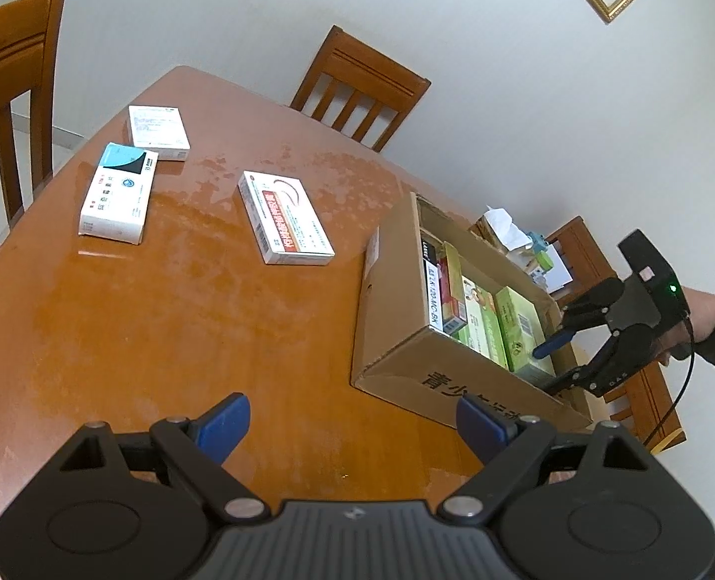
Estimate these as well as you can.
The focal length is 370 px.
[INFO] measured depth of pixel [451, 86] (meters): 1.156
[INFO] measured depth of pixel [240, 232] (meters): 0.383
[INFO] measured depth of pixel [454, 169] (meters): 1.419
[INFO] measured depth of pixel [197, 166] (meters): 0.408
